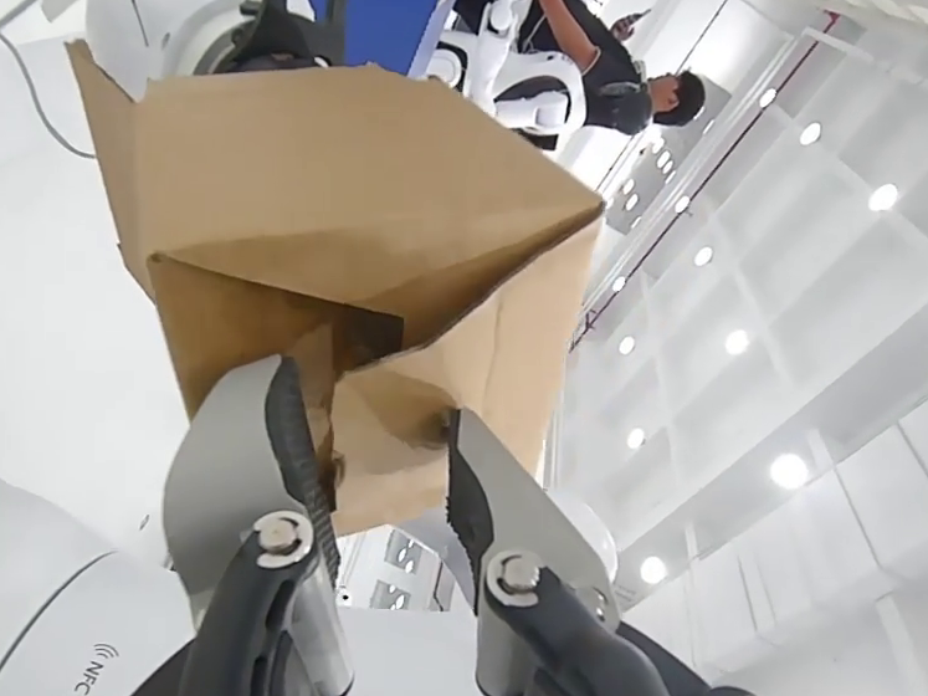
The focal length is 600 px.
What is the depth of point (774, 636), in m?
5.033
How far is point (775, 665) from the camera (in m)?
4.910
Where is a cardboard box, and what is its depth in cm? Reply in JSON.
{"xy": [349, 220], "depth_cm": 10.9}
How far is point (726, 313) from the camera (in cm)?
699.1
